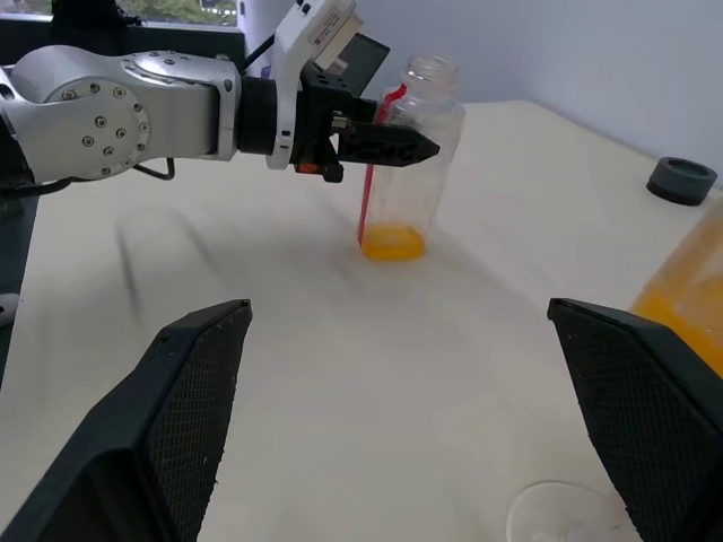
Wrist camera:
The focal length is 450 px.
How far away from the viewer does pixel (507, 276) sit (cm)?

The distance from the camera to pixel (507, 276) is 35.7 centimetres.

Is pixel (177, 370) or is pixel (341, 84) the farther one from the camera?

Ranking pixel (177, 370) and pixel (341, 84) by depth, the farther comes out as pixel (341, 84).

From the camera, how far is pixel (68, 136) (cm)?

From where the picture was taken, pixel (68, 136) is about 22.6 centimetres away.

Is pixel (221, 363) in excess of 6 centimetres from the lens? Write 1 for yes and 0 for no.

1

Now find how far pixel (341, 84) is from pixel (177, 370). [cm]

distance from pixel (177, 370) to pixel (341, 84) is roughly 25.7 centimetres

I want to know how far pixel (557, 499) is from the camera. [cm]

In this image, the depth of pixel (557, 499) is roughly 21.4 centimetres.

